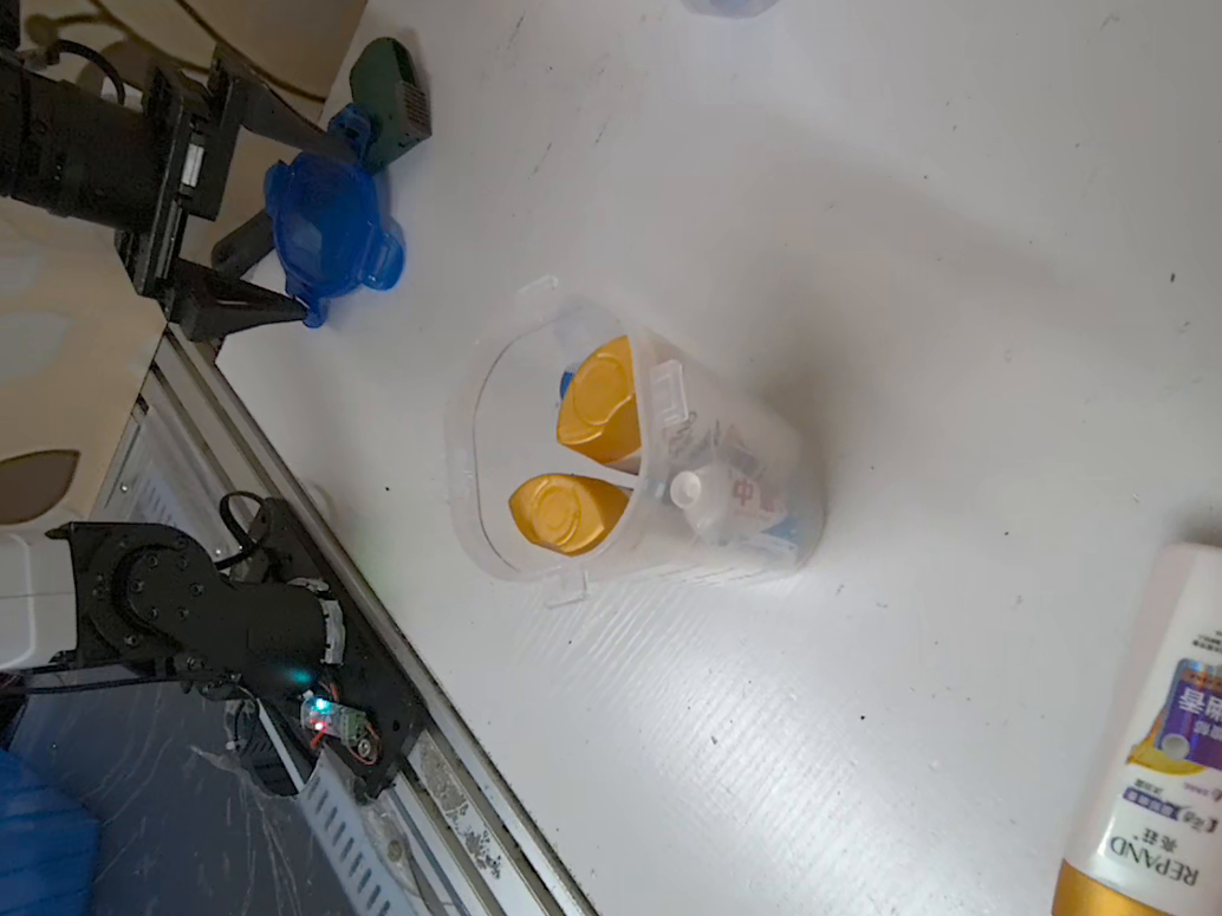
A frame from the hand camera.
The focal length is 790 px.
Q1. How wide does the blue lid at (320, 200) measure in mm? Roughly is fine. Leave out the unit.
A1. 71

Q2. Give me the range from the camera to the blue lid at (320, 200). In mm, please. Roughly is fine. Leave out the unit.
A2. 464

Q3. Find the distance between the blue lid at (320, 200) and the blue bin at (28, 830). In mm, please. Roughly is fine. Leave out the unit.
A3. 476

